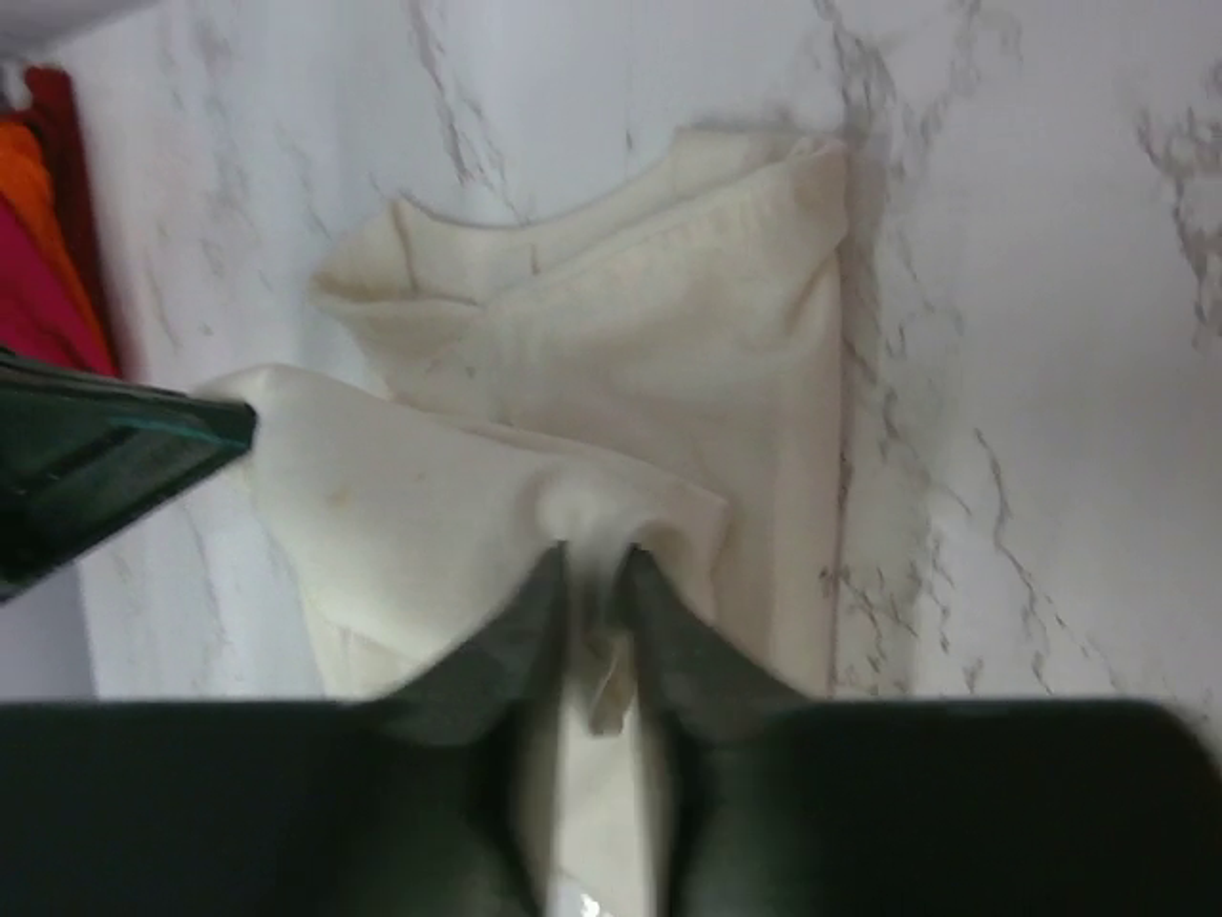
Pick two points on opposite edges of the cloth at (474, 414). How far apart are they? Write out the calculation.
Real span ≈ 16.9 cm
Edge pixels: (260, 415), (839, 413)
Span in pixels = √((839 - 260)² + (415 - 413)²) = 579 px
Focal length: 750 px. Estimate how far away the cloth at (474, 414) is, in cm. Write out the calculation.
Distance = focal length · real span / span in pixels = 750 · 16.9 / 579 = 21.9 cm
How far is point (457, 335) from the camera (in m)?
0.272
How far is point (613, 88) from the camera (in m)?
0.227
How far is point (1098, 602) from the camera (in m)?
0.170
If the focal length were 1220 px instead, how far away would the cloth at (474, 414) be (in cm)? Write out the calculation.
Distance = focal length · real span / span in pixels = 1220 · 16.9 / 579 = 35.6 cm
